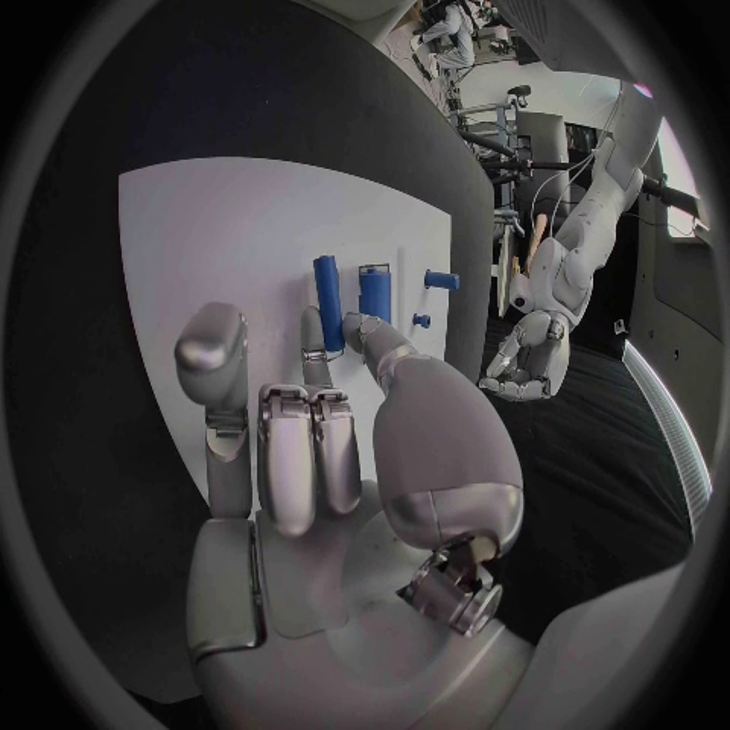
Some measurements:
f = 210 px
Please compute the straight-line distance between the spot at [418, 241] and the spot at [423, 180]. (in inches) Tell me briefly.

Just about 3.0 inches.

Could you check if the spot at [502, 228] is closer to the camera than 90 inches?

yes

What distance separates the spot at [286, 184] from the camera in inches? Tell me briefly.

Close to 4.4 inches.

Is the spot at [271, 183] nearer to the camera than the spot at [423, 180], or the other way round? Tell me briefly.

The spot at [271, 183] is nearer the lens.

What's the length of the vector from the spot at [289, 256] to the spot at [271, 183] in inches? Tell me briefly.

About 1.7 inches, straight-line.

